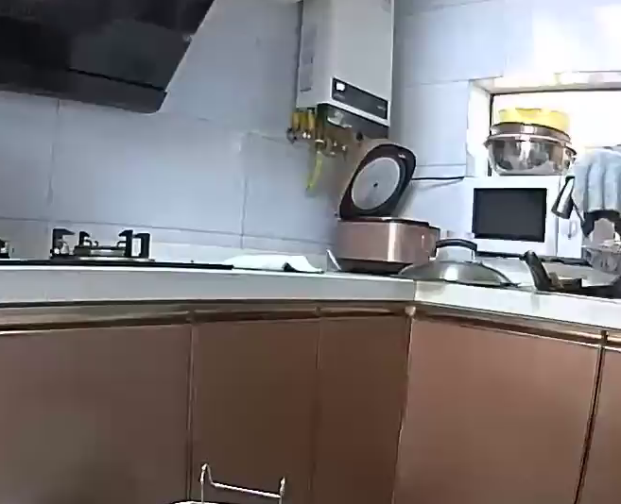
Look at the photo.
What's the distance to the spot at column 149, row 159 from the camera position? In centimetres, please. 144.8 centimetres
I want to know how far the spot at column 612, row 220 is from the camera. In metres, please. 1.355 metres
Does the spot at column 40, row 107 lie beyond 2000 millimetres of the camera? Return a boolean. false
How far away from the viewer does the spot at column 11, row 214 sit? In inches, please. 46.5 inches
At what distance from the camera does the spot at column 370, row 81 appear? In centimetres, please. 185.1 centimetres
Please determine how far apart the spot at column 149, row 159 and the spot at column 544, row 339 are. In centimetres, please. 103.1 centimetres
